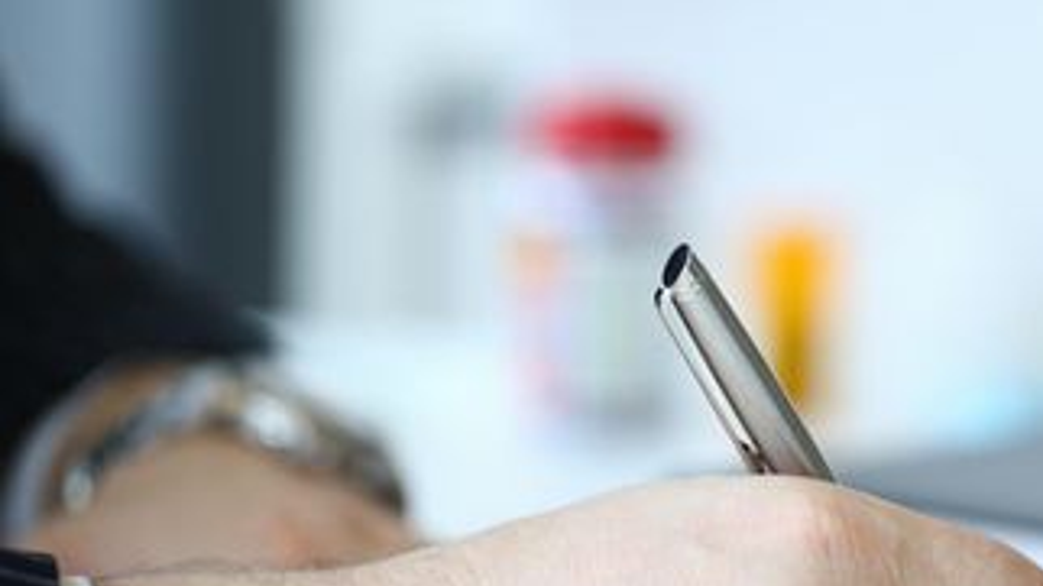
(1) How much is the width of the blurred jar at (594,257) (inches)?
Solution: 2.0 inches
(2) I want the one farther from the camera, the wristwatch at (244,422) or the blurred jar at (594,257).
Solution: the blurred jar
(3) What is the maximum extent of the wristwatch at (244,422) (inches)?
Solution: 2.9 inches
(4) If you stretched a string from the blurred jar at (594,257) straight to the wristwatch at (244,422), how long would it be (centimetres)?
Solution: 34.6 centimetres
